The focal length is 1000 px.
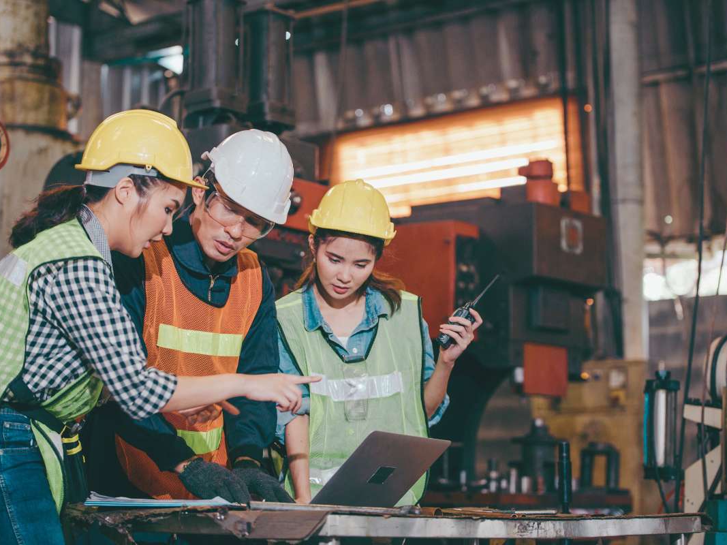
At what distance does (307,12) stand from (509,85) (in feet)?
4.66

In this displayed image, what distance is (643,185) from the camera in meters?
5.94

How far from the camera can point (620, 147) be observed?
19.5 ft

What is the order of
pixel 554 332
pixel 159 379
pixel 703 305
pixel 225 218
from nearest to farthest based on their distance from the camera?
pixel 159 379, pixel 225 218, pixel 554 332, pixel 703 305

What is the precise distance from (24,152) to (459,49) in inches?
123

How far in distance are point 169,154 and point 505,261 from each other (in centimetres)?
265

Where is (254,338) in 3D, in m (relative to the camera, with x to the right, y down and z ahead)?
(-0.28, 0.17, 2.57)

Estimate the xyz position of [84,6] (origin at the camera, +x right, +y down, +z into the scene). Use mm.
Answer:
(-1909, -1818, 6803)

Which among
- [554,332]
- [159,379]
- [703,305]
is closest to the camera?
[159,379]

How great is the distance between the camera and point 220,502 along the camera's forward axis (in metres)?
1.88

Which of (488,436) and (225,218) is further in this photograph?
(488,436)

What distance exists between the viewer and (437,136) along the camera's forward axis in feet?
22.0

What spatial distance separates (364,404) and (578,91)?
13.3 feet

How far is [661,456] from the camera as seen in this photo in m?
3.48

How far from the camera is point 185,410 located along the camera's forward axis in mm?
1946

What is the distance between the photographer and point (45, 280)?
1826mm

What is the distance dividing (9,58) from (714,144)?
3.98 metres

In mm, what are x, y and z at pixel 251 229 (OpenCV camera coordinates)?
(-281, -106, 2489)

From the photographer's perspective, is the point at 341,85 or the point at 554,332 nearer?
the point at 554,332

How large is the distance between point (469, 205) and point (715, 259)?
2.03 m

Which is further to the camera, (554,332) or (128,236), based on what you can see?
(554,332)

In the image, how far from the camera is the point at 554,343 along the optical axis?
463cm

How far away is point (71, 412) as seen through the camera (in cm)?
198
